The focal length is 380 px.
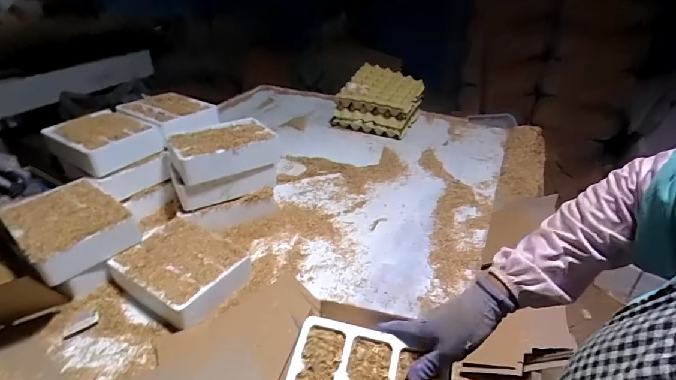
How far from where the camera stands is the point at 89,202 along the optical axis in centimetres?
79.5

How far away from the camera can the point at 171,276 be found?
0.732m

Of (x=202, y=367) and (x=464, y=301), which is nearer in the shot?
(x=464, y=301)

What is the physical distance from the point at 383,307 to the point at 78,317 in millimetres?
590

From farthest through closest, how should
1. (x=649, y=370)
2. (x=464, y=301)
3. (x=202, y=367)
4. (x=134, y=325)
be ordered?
(x=134, y=325)
(x=202, y=367)
(x=464, y=301)
(x=649, y=370)

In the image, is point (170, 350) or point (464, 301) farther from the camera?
point (170, 350)

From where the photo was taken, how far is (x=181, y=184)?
859mm

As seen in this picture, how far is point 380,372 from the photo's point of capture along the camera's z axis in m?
0.438

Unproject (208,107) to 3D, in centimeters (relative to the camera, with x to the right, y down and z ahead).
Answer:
(-36.3, -23.0, 105.6)

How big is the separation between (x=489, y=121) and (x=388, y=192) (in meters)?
1.805

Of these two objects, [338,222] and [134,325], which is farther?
[338,222]

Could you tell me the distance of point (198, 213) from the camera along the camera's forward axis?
3.001 feet

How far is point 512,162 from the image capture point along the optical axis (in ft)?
4.304

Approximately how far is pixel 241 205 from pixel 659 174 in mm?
797

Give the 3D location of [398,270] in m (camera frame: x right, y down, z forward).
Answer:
(0.136, 0.181, 0.849)

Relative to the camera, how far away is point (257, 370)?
2.095 ft

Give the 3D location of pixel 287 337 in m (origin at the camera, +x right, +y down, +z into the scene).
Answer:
(-0.092, 0.269, 0.686)

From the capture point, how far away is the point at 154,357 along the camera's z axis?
66.4 cm

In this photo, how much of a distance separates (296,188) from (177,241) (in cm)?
40.8

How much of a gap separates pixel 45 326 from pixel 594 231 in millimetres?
888

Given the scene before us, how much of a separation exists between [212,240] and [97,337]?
265 millimetres

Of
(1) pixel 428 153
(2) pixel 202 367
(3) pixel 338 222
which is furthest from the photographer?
(1) pixel 428 153

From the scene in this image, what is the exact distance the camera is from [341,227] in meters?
0.973
